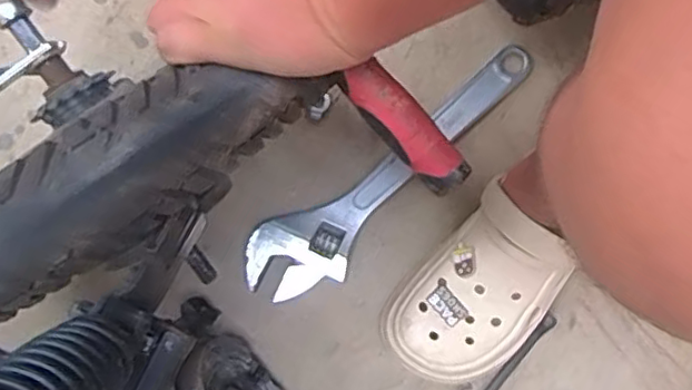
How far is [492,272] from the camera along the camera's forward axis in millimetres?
585

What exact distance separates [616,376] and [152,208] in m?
0.492

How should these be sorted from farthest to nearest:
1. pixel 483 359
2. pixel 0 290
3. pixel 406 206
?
pixel 406 206, pixel 483 359, pixel 0 290

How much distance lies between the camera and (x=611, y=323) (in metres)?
0.648

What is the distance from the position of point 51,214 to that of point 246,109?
107mm

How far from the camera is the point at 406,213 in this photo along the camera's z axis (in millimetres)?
668

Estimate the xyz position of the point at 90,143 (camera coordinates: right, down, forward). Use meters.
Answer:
(-0.120, -0.024, 0.324)

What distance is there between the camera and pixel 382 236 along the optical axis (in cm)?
66.5

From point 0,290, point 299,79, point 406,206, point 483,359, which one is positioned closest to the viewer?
point 0,290

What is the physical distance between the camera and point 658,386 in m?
0.635

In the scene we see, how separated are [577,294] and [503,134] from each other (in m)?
0.174

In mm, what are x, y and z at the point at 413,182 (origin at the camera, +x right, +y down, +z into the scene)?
(67, -13, 669)

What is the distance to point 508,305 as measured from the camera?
593mm

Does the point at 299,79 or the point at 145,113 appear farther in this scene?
the point at 299,79

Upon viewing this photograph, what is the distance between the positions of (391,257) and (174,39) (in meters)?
0.378

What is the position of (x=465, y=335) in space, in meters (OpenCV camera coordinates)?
(0.106, 0.125, 0.596)

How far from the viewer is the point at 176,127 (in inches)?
13.17

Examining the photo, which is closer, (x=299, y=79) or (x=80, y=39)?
(x=299, y=79)

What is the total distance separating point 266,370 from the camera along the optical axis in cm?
63.2

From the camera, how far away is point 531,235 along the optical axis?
0.578 m

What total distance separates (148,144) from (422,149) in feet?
0.481

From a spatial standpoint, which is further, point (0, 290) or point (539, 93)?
point (539, 93)

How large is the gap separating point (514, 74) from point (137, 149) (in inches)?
18.05
